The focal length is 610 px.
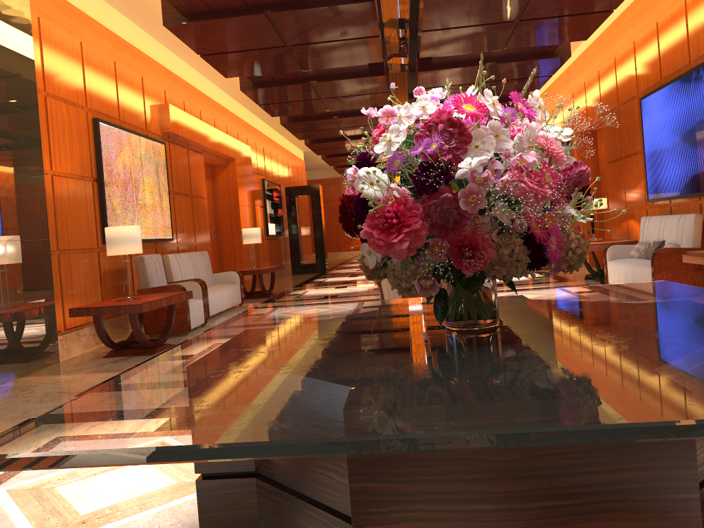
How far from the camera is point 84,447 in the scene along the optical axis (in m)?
0.85

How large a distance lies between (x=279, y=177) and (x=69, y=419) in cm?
1664

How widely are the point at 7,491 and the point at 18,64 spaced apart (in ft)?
14.1

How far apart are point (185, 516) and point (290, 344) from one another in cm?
119

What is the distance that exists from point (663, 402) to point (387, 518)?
439mm

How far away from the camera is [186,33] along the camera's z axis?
6.47 meters

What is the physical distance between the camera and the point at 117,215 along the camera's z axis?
731 centimetres

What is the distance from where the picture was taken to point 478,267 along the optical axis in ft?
4.48

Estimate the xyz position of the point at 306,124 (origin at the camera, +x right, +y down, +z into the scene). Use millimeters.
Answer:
(-918, -2305, 12228)

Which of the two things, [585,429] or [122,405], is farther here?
[122,405]

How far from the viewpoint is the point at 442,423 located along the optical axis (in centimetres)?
82

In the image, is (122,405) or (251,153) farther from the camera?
(251,153)

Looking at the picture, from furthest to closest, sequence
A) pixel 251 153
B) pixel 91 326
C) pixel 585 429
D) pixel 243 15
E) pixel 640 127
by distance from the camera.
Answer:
1. pixel 251 153
2. pixel 640 127
3. pixel 91 326
4. pixel 243 15
5. pixel 585 429

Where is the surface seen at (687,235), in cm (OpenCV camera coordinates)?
(376, -5, 683)

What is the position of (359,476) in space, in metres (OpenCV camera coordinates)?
(0.01, 0.37, 0.94)

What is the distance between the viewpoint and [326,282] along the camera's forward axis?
13330 millimetres

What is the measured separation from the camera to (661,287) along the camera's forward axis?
2099 mm

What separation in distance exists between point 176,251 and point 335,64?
368 centimetres

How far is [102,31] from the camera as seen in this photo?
7.47 meters

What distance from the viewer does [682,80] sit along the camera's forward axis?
7.18m

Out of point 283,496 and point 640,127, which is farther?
point 640,127

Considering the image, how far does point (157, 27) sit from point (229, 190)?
4260 millimetres

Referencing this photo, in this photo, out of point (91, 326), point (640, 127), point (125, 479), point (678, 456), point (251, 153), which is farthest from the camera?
point (251, 153)
